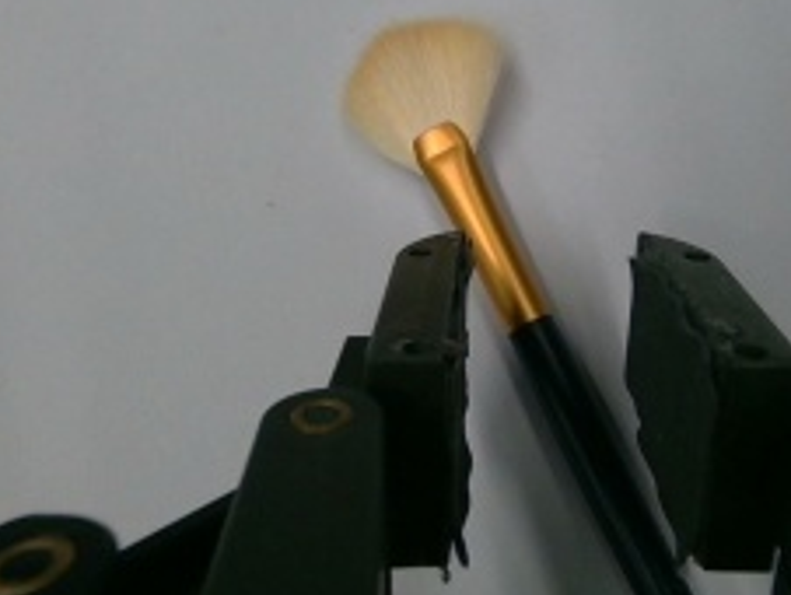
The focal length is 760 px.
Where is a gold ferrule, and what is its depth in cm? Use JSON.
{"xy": [442, 148], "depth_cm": 12.3}
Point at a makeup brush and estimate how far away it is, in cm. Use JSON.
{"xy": [421, 85], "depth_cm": 12.4}
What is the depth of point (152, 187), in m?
0.13
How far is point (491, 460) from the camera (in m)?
0.12
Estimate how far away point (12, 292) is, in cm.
13.0
